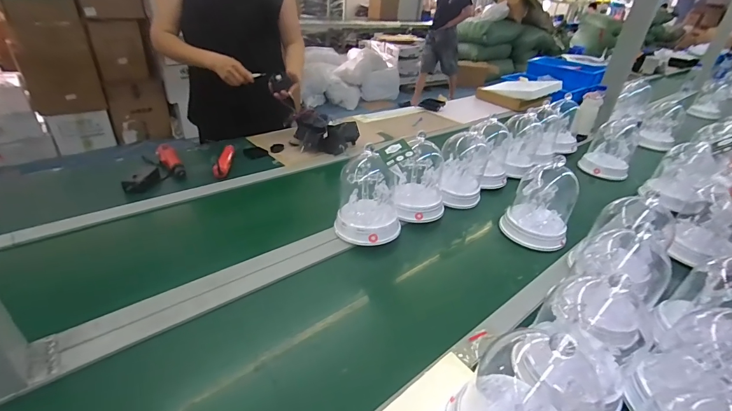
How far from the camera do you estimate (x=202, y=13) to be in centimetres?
118.8

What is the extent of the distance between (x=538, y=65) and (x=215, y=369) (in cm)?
239.6

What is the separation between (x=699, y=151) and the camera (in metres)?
1.026

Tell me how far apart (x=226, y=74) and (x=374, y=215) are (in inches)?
26.47

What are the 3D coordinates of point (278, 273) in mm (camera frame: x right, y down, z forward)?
(-184, 142, 741)

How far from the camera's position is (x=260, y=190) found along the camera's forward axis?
1285 millimetres

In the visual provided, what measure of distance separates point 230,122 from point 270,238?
467 mm

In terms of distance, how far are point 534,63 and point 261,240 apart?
2.017 metres

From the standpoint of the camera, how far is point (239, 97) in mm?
1298

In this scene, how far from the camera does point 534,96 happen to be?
1760 mm

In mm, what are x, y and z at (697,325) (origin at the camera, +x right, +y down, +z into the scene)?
(457, 166, 487)

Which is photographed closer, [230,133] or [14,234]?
[14,234]

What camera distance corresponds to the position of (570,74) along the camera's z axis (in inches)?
81.24

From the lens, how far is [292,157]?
1.138 meters

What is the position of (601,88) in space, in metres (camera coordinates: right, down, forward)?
(0.998, -0.494, 1.492)

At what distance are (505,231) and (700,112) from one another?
2.144 m

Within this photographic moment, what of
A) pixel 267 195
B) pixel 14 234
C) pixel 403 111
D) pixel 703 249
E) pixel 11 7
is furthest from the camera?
pixel 11 7

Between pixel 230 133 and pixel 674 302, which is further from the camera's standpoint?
pixel 230 133

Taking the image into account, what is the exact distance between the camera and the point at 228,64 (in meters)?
1.103

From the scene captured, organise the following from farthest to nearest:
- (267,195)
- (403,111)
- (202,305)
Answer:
(403,111) > (267,195) > (202,305)

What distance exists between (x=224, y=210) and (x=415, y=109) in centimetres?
96.6

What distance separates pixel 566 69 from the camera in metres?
2.078

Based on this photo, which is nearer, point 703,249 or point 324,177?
point 703,249
